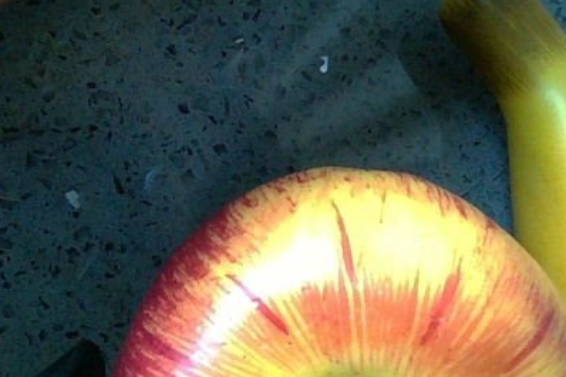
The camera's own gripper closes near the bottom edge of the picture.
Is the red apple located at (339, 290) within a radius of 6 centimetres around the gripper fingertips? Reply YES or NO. YES
